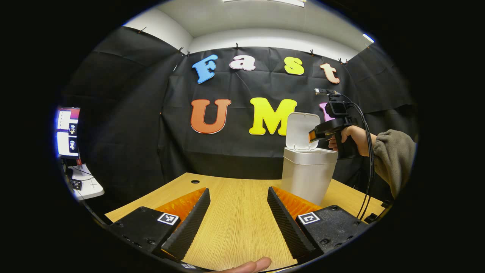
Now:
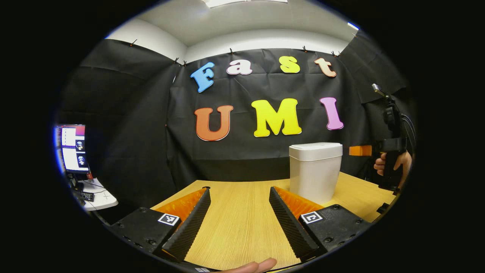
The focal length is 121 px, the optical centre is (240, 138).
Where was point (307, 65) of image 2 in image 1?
[312, 68]
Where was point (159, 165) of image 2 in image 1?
[149, 155]
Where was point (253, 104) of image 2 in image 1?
[252, 100]
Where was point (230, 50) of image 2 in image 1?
[236, 45]
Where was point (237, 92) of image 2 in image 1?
[237, 87]
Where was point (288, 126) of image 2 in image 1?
[284, 126]
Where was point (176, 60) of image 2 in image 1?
[180, 49]
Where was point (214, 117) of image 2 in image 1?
[210, 109]
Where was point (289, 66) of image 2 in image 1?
[294, 67]
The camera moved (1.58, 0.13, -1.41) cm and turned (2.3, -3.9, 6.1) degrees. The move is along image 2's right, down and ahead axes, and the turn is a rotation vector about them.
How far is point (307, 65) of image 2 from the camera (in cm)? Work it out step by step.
In image 1: (312, 68)
Lens distortion: too large to triangulate
Depth ≈ 77.8 cm
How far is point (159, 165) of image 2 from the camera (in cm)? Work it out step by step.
In image 1: (149, 155)
Lens distortion: too large to triangulate
Depth ≈ 71.6 cm
